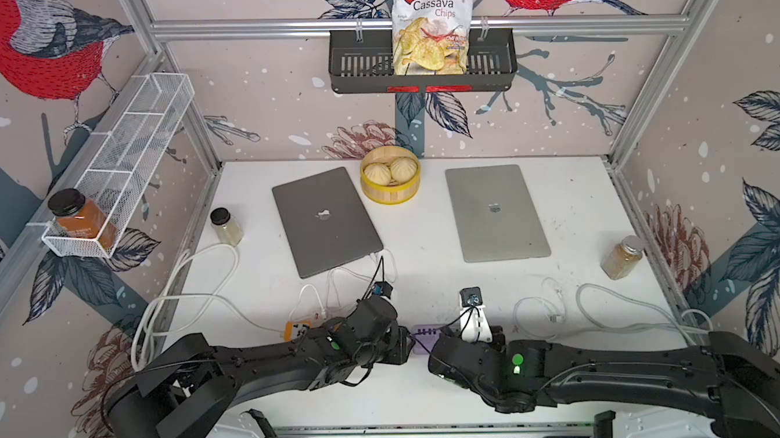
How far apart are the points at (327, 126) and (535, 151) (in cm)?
61.6
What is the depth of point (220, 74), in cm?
106.5
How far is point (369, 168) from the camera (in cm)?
113.2
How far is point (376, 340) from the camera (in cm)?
69.2
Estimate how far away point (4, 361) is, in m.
0.626
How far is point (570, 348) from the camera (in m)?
0.545
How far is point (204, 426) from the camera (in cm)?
42.5
